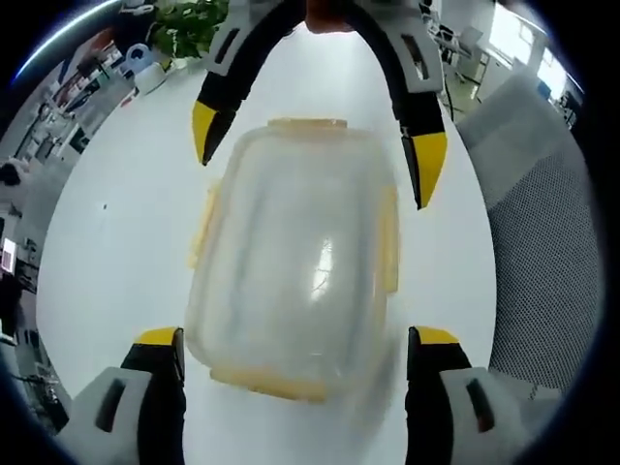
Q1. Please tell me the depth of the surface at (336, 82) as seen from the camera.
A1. approx. 282 mm

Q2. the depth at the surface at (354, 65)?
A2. approx. 311 mm

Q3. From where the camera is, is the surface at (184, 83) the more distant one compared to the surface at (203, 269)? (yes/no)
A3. yes

